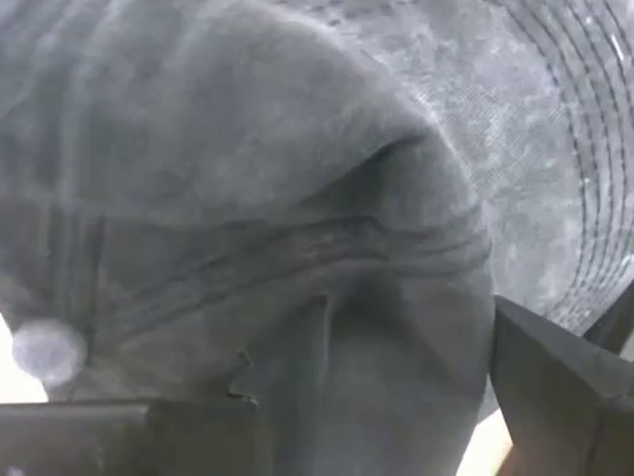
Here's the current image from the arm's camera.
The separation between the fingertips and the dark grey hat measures 4.8 cm.
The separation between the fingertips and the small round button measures 9.5 cm.
